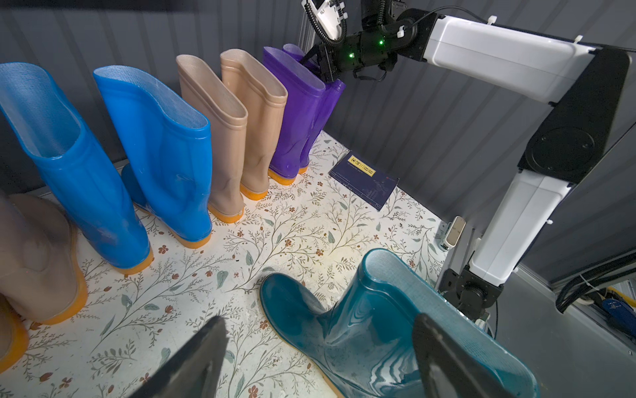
Reading across the image the way English is read, which one comes later, the blue boot at (162,127) or the glossy purple rubber boot at (305,87)?
1) the glossy purple rubber boot 2) the blue boot
1
Would a camera move just long enough to touch the glossy purple rubber boot at (305,87) be too short to touch the blue boot at (162,127)?
1) yes 2) no
2
Would nudging the wall-side beige boot at (56,301) rightward in the camera's view give it more room from the glossy purple rubber boot at (305,87)?
1) yes 2) no
2
After a 90-degree counterclockwise rotation of the image, is the wall-side beige boot at (56,301) positioned above or below the blue boot at (162,127)?
1) below 2) above
1
Which of the wall-side beige boot at (56,301) or the glossy purple rubber boot at (305,87) has the larger y coordinate if y increases upward in the image?
1) the wall-side beige boot 2) the glossy purple rubber boot
2
